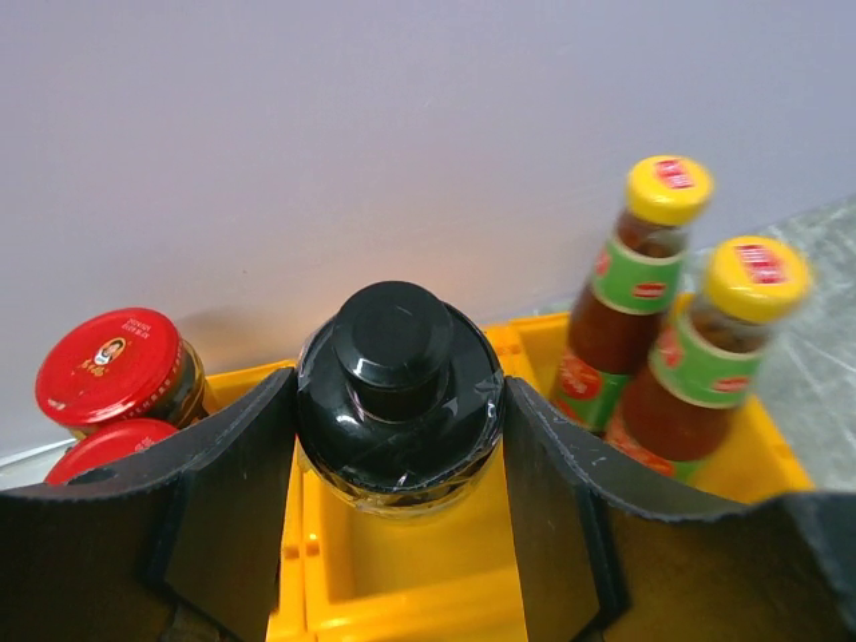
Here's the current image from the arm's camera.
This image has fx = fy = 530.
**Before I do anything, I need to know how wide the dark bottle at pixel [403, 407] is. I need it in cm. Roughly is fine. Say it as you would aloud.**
five centimetres

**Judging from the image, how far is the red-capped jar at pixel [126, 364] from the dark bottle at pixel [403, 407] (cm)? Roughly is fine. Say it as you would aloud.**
nineteen centimetres

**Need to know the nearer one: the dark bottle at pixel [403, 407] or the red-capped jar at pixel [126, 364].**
the dark bottle

